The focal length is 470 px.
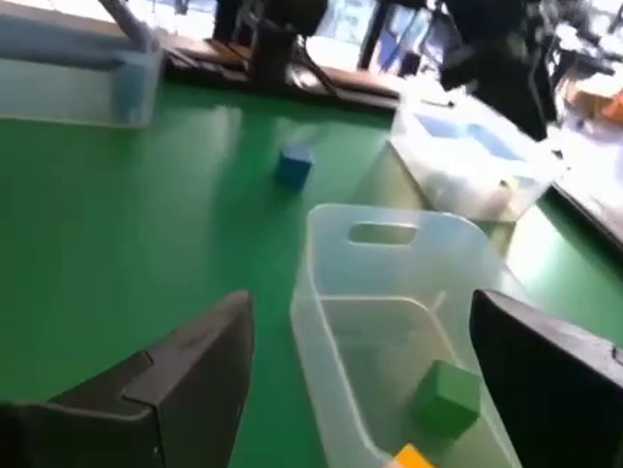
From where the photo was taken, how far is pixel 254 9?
562 millimetres

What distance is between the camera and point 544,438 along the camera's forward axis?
0.252ft

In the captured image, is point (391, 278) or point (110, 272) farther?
point (391, 278)

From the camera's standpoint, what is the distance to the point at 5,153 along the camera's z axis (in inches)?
15.32

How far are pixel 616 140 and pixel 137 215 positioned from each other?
4635 mm

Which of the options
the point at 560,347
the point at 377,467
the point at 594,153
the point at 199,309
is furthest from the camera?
the point at 594,153

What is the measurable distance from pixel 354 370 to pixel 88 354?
0.163 meters

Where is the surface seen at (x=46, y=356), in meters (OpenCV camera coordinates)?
(-0.147, 0.068, 0.265)

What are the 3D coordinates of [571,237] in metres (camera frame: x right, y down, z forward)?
(0.315, 0.004, 0.558)

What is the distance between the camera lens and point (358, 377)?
30.9cm

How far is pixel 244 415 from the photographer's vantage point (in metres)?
0.269

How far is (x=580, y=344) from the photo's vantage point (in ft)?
0.244

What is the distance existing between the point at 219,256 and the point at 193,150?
15.3cm

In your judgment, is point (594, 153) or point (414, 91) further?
point (594, 153)

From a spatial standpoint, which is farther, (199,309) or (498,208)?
(498,208)

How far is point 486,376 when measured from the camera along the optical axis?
9.7 centimetres

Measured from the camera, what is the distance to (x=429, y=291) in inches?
14.70

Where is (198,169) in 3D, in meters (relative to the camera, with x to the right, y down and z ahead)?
(-0.106, -0.061, 0.448)

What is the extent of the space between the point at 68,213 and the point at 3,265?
6.5 centimetres

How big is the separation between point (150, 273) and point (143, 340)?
0.058 metres

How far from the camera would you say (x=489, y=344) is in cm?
9.5

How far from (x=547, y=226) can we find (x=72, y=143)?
52.5 cm

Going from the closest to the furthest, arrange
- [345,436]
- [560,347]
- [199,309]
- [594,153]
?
[560,347] → [345,436] → [199,309] → [594,153]
